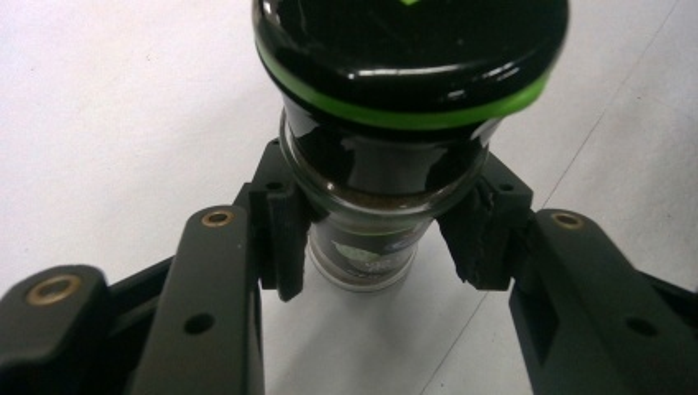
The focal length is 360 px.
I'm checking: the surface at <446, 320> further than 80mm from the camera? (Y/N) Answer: Y
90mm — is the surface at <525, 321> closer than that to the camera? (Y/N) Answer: Y
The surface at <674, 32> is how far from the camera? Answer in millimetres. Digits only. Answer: 200
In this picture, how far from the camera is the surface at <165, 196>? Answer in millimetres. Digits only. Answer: 149
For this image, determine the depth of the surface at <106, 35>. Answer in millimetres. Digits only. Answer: 186
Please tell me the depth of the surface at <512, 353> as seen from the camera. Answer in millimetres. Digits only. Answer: 126
